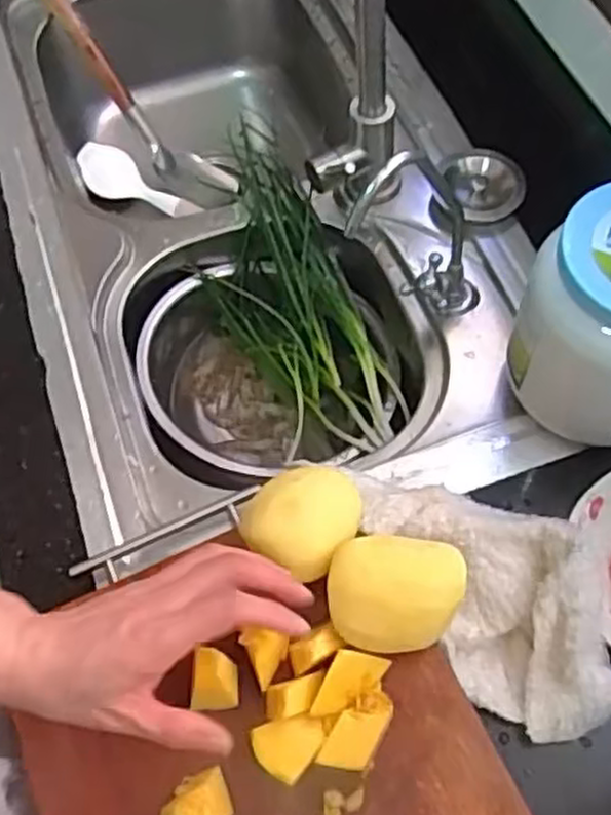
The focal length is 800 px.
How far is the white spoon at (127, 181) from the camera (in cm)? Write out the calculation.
Edges: (86, 142), (185, 216)
True size parallel to the image plane: about 14.9 cm
Apparent size = sqrt((185 - 86)^2 + (216 - 142)^2) = 124 px
Depth = focal length * true size / apparent size = 800 * 14.9 / 124 = 96.1 cm
